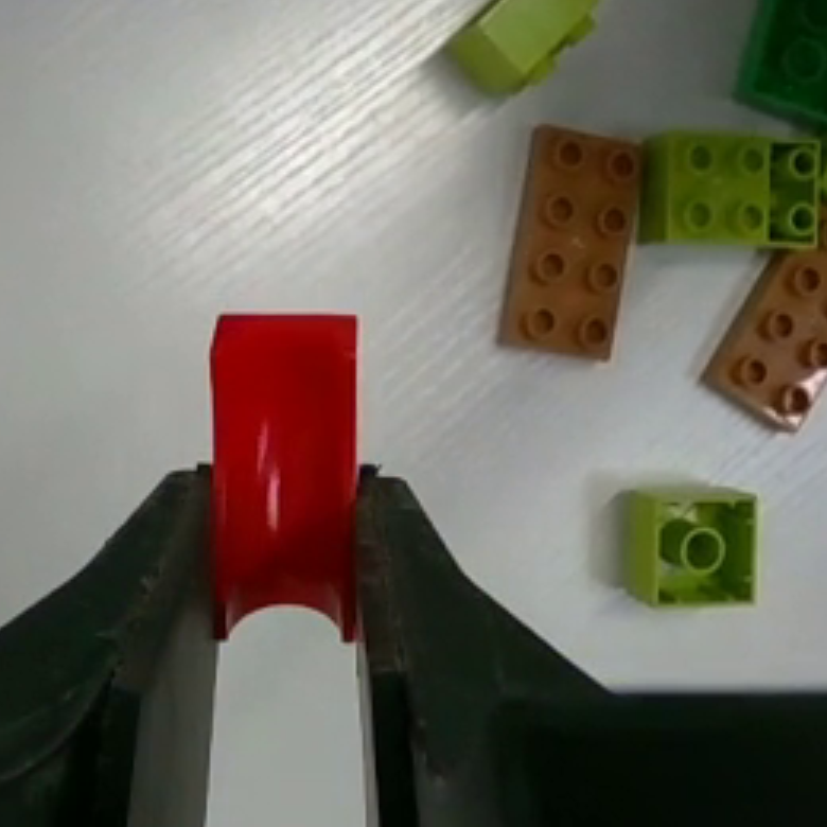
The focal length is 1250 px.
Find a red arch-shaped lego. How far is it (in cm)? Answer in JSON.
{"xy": [284, 427], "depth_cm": 13.6}
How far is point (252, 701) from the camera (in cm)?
11.1
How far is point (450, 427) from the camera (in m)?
0.358
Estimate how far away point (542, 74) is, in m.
0.337
